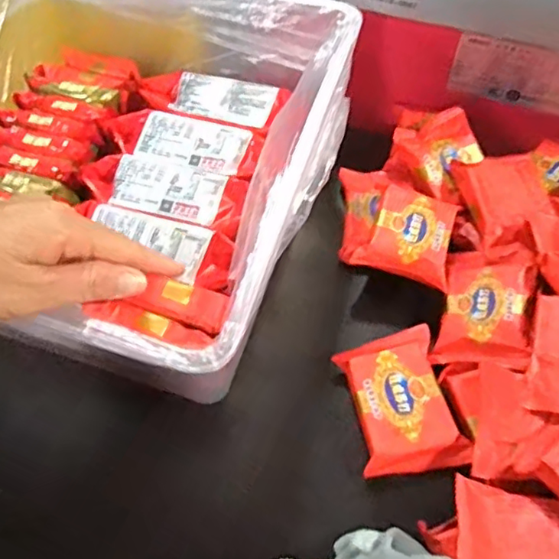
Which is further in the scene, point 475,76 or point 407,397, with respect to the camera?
point 475,76

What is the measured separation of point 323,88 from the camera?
36.9cm

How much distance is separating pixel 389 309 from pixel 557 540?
19.0 cm

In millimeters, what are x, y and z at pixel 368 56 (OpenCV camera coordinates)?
(81, -205, 508)

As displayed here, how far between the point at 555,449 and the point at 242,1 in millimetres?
371

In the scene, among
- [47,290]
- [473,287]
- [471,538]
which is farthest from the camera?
[473,287]

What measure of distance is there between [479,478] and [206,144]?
29.9 cm

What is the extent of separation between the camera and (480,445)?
1.219ft

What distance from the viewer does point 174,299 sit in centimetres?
32.3

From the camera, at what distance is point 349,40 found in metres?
0.395

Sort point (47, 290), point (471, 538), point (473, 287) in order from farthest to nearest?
point (473, 287) > point (471, 538) > point (47, 290)

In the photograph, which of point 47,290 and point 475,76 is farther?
point 475,76

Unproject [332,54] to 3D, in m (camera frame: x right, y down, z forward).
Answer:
(0.037, -0.158, 0.389)

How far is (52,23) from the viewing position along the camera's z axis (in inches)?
19.25

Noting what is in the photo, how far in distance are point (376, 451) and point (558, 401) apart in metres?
0.114

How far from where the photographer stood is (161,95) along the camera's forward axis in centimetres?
49.1

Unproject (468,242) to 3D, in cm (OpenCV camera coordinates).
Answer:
(14.8, -3.2, 45.6)

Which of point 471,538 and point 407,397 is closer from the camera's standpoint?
point 471,538

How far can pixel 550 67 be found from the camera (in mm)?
460

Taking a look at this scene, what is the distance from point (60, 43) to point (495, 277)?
1.392 feet

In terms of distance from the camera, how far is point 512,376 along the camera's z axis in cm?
38.0

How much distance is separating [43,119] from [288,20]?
0.215 m

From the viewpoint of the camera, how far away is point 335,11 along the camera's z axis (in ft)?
1.362
